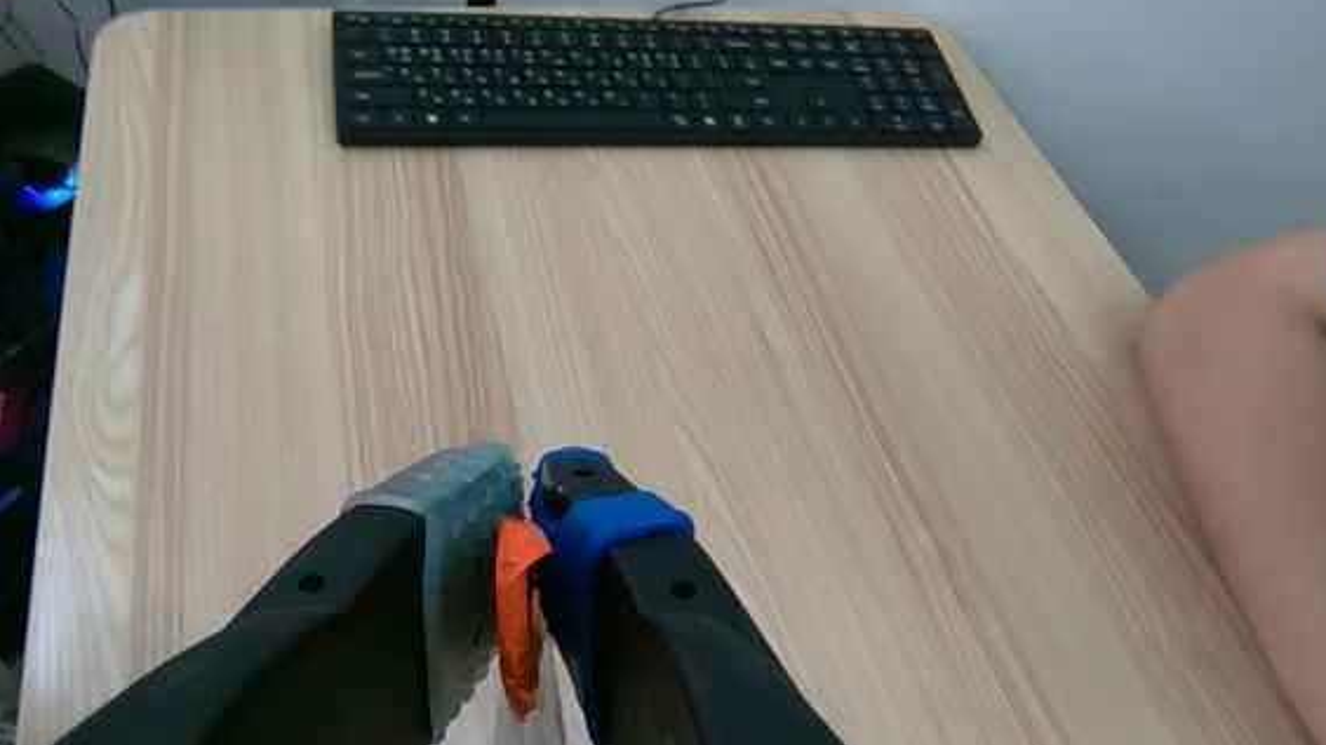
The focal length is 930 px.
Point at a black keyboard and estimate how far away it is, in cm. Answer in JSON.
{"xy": [419, 76], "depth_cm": 55.2}
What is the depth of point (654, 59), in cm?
59.4
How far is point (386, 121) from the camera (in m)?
0.529
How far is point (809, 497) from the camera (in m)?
0.432
